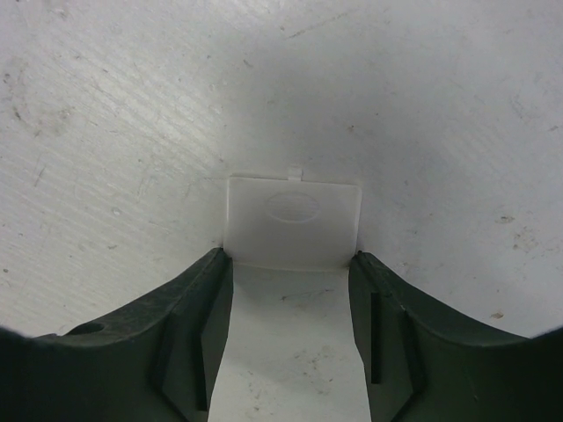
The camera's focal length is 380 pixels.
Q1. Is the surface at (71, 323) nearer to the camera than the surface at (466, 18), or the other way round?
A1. The surface at (466, 18)

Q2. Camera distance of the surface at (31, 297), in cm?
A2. 16.4 centimetres

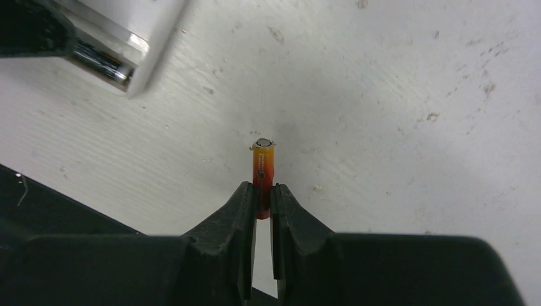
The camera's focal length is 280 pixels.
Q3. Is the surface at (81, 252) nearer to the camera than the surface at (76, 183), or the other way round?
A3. The surface at (81, 252)

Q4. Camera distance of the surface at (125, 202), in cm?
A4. 18.0 centimetres

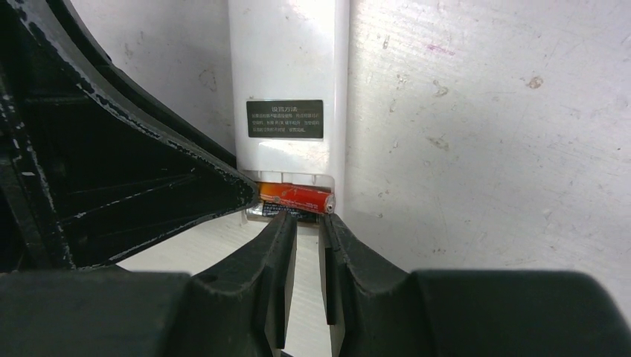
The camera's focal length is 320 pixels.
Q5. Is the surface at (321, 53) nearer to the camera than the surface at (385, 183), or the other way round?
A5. The surface at (321, 53)

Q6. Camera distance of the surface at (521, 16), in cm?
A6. 12.9 centimetres

